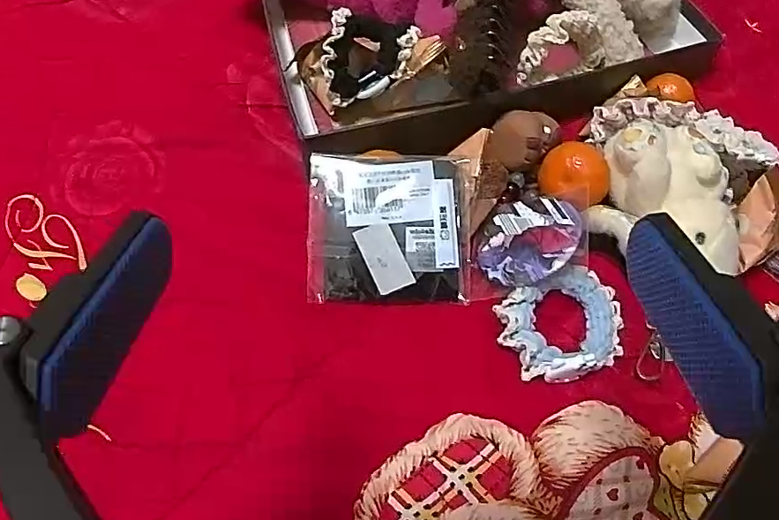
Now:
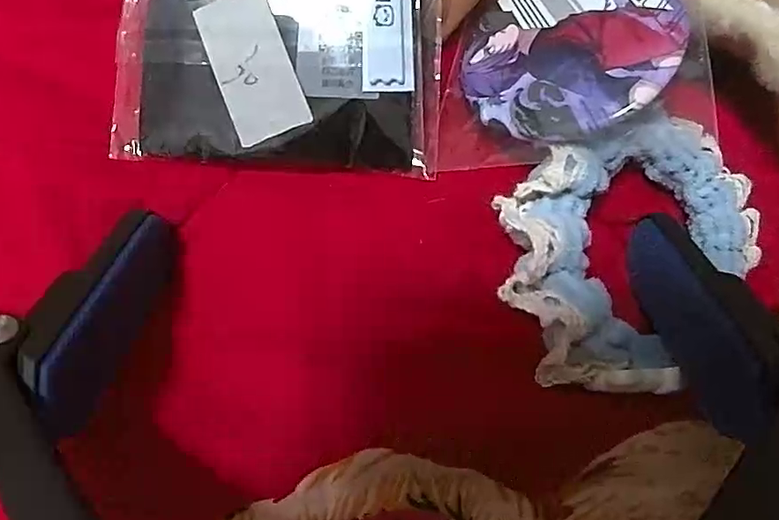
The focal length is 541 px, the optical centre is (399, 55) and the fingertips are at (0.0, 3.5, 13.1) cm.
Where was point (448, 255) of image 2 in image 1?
[476, 334]
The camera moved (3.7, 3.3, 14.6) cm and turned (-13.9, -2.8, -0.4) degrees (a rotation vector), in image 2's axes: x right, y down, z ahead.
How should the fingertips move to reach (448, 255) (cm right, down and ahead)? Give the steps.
Same point in image 1: (476, 334)
Lens distortion: too large to triangulate
Estimated depth ≈ 10.3 cm
Right of the camera ≈ 1.0 cm
Down from the camera ≈ 4.0 cm
Offset = (right, down, depth) - fingertips = (1.0, 4.0, 10.3) - (0.0, 3.5, 13.1) = (1.0, 0.5, -2.8) cm
Between the fingers? maybe
